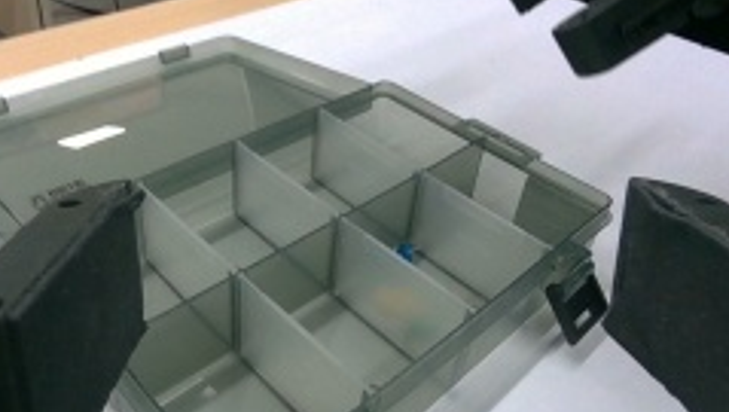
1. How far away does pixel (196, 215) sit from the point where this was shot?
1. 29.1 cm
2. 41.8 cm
1. 29.1 cm
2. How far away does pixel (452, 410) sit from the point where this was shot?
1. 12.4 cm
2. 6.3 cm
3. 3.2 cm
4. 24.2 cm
4. 24.2 cm
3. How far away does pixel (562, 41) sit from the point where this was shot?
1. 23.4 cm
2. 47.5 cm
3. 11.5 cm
1. 23.4 cm
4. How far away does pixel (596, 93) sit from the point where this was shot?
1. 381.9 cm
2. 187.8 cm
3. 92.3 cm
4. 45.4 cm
4. 45.4 cm
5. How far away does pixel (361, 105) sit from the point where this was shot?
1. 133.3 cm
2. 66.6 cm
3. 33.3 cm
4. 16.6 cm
3. 33.3 cm
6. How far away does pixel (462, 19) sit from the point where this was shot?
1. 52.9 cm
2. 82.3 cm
1. 52.9 cm
